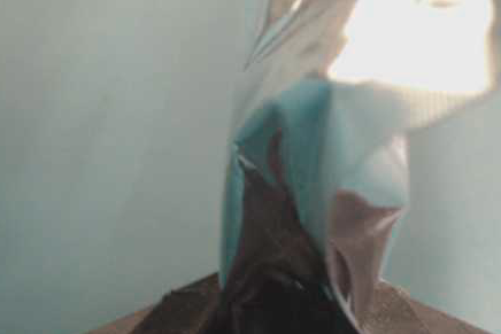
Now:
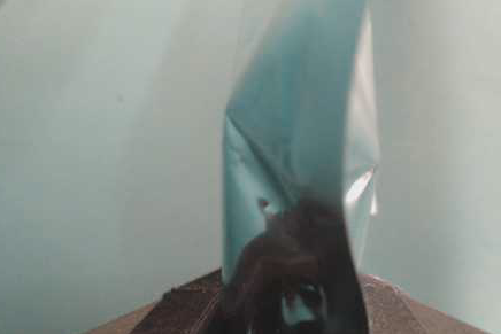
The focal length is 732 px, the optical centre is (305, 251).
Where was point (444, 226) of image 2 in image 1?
[433, 226]
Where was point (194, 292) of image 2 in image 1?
on the gripper
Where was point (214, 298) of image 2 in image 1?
on the gripper
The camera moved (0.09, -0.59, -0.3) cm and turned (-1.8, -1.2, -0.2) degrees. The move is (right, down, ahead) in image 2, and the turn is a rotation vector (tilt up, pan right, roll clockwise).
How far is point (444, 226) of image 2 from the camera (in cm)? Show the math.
Match in image 1: (433, 226)
Lens distortion: small
Corrected for the turn = (433, 226) rotated by (1.8, 1.2, 0.2) degrees = (449, 203)
Shift in y = 203 − 226 = -23 px
Pixels from centre = 203 − 251 = -48 px
Depth = (focal length × move down − pixels from centre × move ahead) ÷ shift = (732 × (-0.59) − (-48) × (-0.3)) ÷ (-23) = (-431.88 − 14.4) ÷ (-23) = -446.28 ÷ (-23) = 19.4 cm
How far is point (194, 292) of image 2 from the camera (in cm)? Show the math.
Match in image 1: it moves with the camera, so can't triangulate
Depth ≈ 13.4 cm
